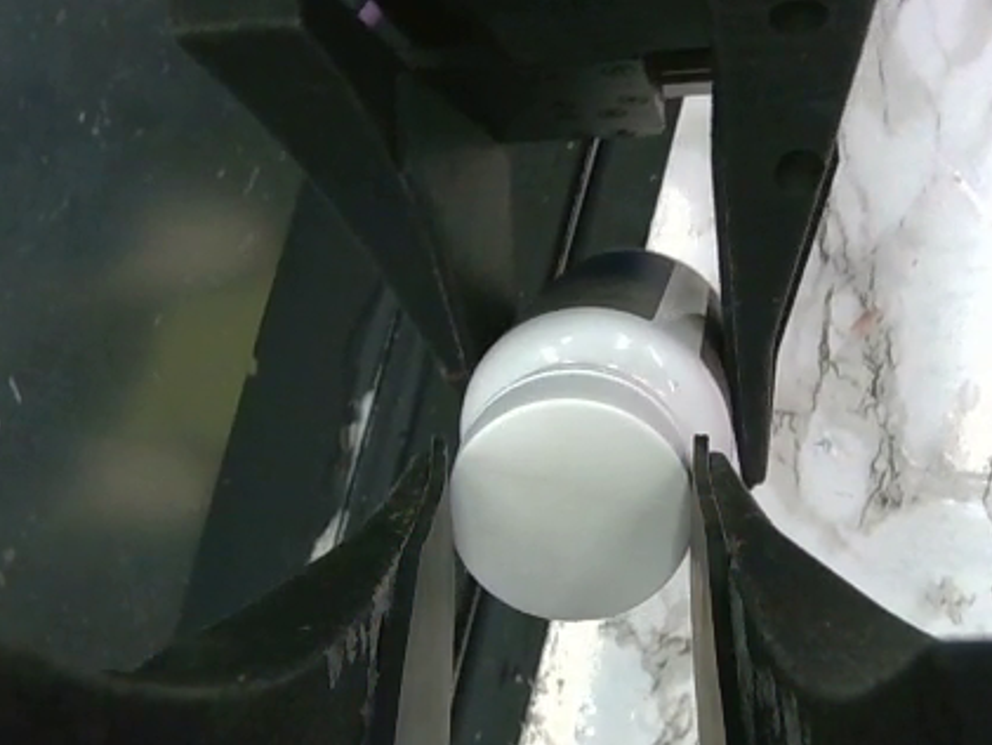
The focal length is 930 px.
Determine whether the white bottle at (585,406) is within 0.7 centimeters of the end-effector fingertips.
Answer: no
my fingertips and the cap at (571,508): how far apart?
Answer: The distance from the fingertips to the cap at (571,508) is 0.8 centimeters.
